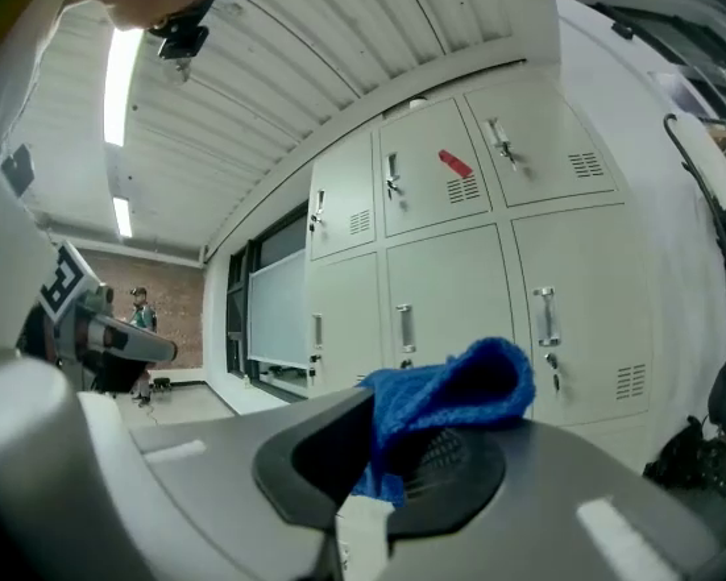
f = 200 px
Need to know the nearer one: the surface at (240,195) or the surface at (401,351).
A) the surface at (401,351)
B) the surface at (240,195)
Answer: A
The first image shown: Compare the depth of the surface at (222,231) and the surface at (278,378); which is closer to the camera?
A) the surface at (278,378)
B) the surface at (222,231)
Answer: A
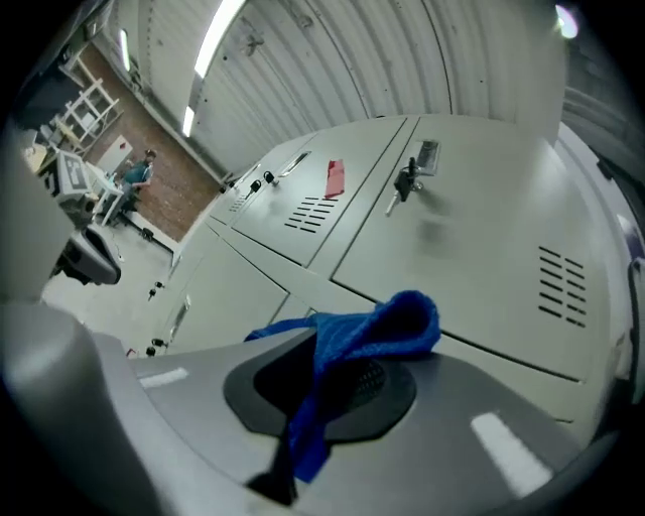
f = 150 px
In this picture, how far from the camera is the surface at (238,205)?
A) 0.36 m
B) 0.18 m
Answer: A
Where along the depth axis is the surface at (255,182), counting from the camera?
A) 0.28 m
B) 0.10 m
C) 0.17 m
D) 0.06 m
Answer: A
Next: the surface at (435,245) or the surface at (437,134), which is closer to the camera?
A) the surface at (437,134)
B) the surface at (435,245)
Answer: B
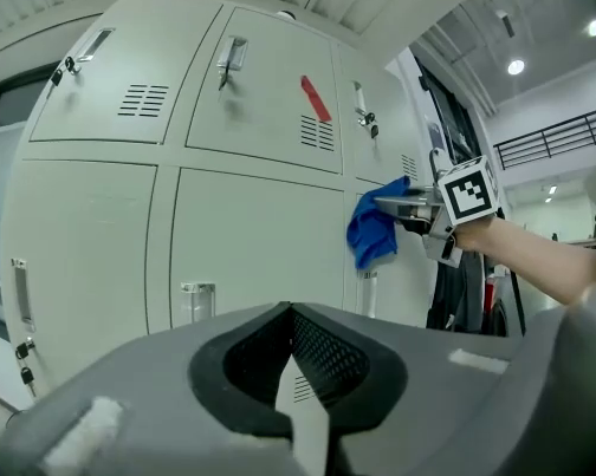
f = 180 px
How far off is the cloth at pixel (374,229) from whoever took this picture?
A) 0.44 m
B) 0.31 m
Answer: B
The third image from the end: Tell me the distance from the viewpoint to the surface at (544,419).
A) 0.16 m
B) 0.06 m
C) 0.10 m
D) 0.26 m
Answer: D
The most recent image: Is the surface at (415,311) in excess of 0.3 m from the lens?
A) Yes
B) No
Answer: A
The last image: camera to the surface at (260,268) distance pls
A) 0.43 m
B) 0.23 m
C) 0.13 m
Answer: B
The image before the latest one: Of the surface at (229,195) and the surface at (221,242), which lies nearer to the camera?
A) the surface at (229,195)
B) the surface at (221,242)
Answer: B
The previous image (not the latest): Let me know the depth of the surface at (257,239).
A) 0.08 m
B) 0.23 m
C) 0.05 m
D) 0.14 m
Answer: B
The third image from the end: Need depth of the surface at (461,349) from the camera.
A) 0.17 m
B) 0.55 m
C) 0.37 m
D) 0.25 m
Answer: C
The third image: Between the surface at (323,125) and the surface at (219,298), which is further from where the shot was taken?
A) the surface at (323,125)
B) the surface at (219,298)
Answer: A
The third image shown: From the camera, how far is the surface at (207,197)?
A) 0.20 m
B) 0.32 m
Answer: A
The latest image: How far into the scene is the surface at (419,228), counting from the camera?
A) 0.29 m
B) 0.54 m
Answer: A
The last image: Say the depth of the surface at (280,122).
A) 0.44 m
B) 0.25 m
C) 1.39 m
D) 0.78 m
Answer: B
